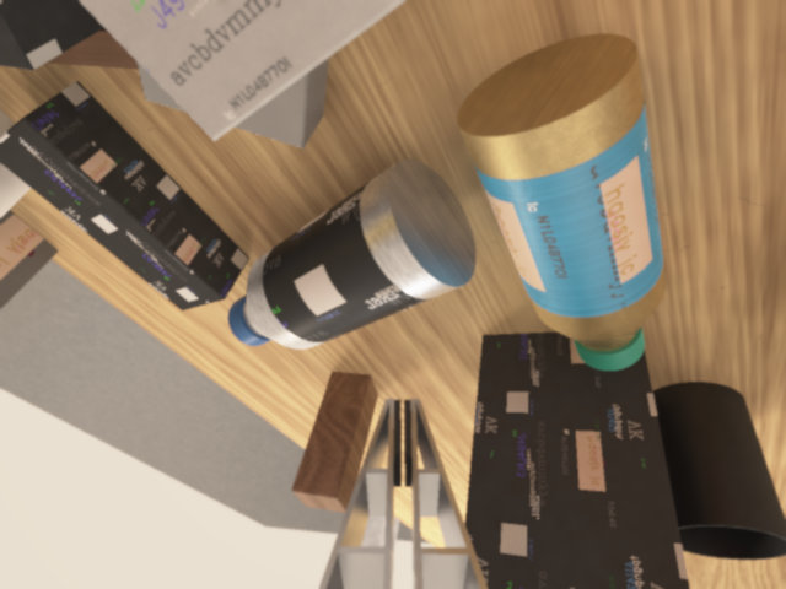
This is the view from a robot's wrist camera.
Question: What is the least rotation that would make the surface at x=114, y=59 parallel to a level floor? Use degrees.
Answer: 0

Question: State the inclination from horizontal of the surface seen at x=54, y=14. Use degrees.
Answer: 90

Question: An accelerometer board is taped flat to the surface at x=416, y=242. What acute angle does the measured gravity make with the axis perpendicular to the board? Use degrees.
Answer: 90

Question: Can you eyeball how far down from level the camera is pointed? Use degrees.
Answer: 40

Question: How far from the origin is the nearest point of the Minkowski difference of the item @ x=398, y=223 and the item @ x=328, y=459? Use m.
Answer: 0.082

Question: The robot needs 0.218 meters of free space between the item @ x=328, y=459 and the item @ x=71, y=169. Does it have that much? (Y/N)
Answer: N

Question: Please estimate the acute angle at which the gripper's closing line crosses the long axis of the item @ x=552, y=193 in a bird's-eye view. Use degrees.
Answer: 63

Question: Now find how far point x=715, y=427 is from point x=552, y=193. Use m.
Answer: 0.202

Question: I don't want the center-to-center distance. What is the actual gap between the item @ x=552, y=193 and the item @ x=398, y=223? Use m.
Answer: 0.017

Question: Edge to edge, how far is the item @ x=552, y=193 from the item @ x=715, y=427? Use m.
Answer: 0.083

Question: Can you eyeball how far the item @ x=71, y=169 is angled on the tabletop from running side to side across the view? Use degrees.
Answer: 61

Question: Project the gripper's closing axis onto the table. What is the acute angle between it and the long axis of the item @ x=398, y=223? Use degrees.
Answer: 41

